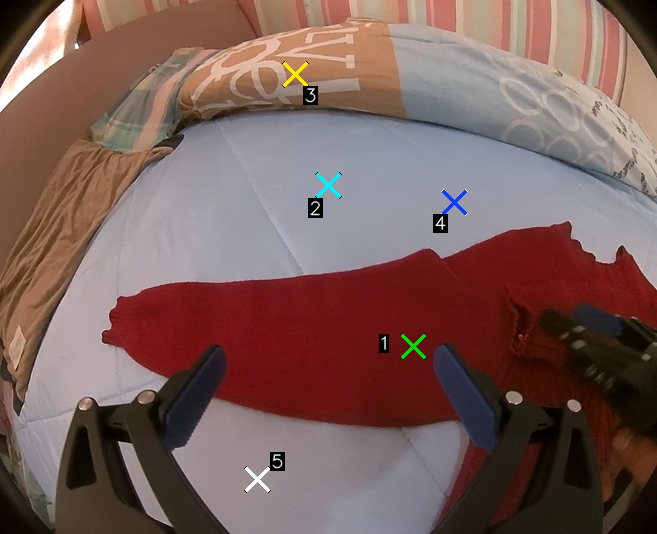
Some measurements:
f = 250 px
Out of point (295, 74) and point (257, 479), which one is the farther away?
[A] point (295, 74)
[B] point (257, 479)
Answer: A
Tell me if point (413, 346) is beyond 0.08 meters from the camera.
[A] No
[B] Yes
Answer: B
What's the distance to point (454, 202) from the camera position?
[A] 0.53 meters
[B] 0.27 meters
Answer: B
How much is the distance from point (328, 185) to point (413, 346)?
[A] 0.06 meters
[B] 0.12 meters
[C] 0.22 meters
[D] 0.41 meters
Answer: C
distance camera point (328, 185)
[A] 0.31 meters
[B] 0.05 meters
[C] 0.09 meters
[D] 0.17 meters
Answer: A
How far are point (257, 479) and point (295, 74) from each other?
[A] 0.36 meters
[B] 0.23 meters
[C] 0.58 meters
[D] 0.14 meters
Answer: C
